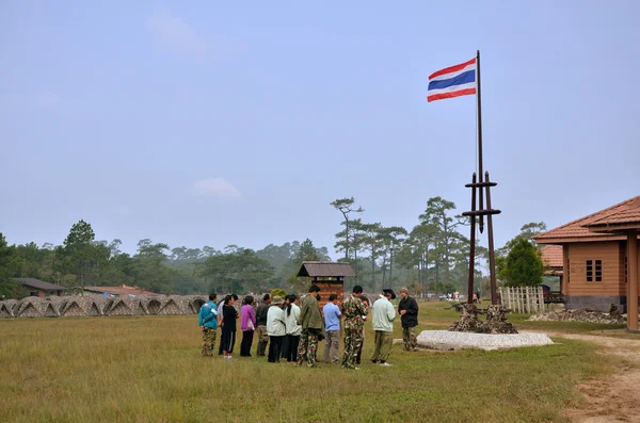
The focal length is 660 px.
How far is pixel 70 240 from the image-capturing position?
7656 cm

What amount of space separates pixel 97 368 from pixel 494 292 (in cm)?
1027

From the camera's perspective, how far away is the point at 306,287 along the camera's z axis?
181ft

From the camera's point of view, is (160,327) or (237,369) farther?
(160,327)

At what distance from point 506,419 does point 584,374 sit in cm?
478

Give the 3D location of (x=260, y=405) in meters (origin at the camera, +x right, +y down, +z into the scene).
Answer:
(-0.88, 2.89, 9.77)

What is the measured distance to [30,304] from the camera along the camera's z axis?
44375 millimetres

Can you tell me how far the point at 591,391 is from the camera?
35.1ft

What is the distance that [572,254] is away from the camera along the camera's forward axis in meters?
32.7

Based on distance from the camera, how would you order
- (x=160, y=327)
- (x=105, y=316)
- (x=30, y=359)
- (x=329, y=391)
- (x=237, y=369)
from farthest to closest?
(x=105, y=316) → (x=160, y=327) → (x=30, y=359) → (x=237, y=369) → (x=329, y=391)

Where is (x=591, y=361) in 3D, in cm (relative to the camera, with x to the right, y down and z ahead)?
(577, 319, 1397)

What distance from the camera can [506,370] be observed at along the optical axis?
42.5 ft

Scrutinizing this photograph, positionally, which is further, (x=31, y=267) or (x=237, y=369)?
(x=31, y=267)

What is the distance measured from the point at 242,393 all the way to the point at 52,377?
16.5ft

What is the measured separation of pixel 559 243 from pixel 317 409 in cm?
2624

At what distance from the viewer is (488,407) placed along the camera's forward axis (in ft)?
29.9

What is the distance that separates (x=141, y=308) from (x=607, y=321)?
29.8 m

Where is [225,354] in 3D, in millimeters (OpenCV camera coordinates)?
(-2337, 3539, 16281)

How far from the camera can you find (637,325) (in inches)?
870

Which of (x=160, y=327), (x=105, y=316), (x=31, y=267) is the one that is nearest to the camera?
(x=160, y=327)

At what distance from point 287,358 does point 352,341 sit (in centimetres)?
241

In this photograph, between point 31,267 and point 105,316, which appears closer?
point 105,316

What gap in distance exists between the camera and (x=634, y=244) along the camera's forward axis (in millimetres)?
22547
